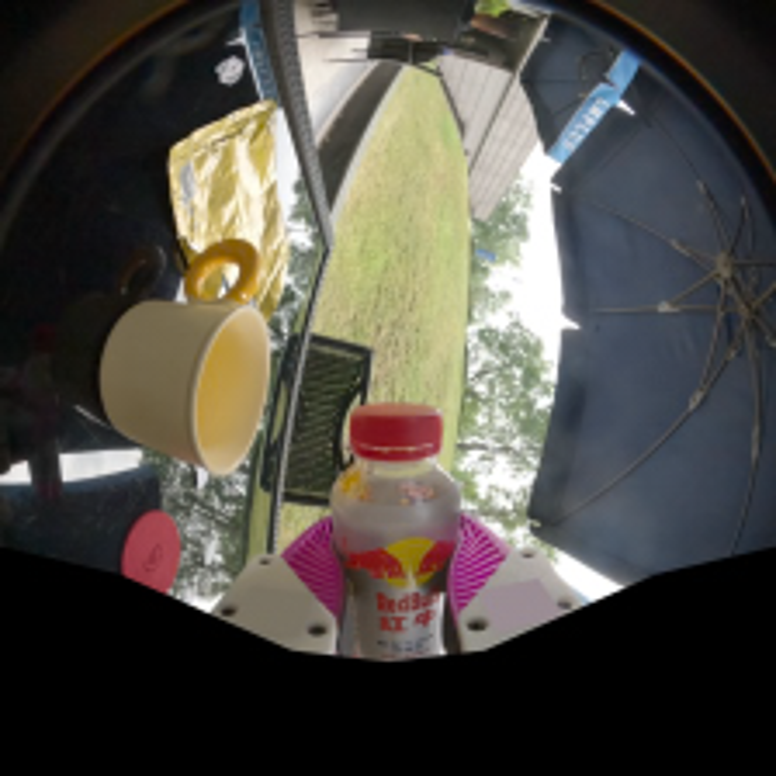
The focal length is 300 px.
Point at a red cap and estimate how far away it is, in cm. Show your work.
Position in the image: (382, 431)
Endpoints: (396, 407), (396, 459)
Size in pixels = 459 - 407 = 52 px
Actual size ≈ 1.7 cm
Distance = focal length * actual size / size in pixels = 300 * 1.7 / 52 = 9.8 cm
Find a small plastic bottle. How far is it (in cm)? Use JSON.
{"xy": [393, 514], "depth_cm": 9.3}
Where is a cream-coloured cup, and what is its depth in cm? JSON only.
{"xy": [188, 382], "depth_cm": 10.3}
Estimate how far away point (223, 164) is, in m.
0.147
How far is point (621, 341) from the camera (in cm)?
132.9
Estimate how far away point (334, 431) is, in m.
0.852
